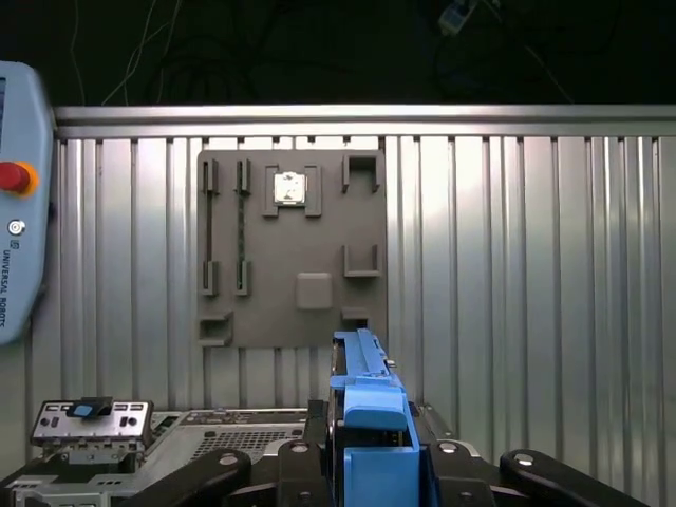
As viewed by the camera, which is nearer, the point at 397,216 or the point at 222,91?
the point at 397,216

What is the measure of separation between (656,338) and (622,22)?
1320 millimetres

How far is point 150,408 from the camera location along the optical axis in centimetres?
34.1

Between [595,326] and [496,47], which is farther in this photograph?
[496,47]

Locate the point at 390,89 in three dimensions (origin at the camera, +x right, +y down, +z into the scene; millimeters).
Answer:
(165, -535, 1313)

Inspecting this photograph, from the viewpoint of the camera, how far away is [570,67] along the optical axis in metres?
1.327

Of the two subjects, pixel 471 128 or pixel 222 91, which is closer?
pixel 471 128

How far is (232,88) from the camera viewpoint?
1.302 m

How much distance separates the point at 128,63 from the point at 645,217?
1425 mm

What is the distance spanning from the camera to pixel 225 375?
466 millimetres

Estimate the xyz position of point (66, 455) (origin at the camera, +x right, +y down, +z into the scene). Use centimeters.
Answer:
(-22.2, 16.1, 33.7)

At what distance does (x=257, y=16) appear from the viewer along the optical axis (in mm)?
1300

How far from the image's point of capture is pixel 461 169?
1.560 ft

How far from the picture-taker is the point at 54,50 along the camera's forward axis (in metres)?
1.299

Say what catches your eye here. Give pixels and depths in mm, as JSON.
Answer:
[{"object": "grey fixture plate", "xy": [290, 247], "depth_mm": 462}, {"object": "teach pendant", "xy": [21, 189], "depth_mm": 420}]

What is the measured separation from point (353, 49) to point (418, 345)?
1128 millimetres

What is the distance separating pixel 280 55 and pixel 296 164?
1.007m

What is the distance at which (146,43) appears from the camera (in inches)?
51.25
